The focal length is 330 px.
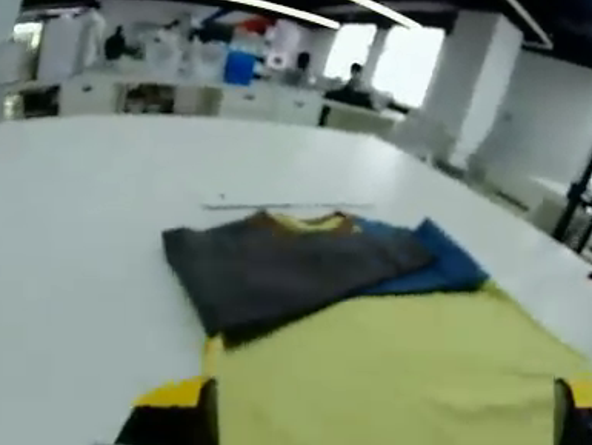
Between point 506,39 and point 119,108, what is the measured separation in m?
4.582

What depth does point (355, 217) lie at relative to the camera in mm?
453

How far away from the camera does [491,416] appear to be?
0.177 meters

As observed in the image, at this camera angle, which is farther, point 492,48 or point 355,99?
point 492,48

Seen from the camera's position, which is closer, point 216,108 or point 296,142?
point 296,142

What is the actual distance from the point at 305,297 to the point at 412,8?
5.737m

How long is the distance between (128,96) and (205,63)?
8.905ft

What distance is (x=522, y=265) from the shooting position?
0.433m

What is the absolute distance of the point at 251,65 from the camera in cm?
226.0

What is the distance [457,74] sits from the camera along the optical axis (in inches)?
147.59

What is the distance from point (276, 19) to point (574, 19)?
18.783ft

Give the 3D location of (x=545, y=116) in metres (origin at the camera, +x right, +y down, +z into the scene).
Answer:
(3.448, -1.648, 3.506)

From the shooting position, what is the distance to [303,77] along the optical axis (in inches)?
161.43

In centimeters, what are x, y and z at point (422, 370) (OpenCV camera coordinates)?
(9.2, 11.4, 21.9)

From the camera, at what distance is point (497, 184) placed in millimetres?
4083

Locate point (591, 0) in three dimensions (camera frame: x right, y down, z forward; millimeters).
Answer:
(2739, -2457, 1693)

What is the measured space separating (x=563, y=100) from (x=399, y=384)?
5068 millimetres

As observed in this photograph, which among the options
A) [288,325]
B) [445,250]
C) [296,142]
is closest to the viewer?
[288,325]

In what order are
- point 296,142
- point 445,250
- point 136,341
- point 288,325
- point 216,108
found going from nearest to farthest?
point 136,341 → point 288,325 → point 445,250 → point 296,142 → point 216,108

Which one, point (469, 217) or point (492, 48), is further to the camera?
point (492, 48)

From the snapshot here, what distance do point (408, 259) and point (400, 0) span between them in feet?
18.767

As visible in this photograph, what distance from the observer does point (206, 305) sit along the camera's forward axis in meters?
0.228

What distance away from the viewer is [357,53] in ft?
20.271
